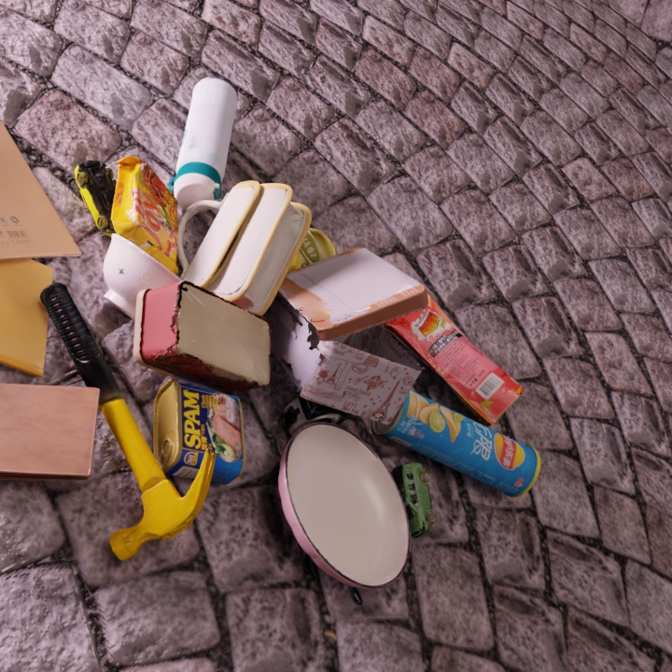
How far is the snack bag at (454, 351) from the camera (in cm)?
118.3
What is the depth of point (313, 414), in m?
0.984
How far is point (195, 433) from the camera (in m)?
0.891
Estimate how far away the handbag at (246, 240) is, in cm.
104.1
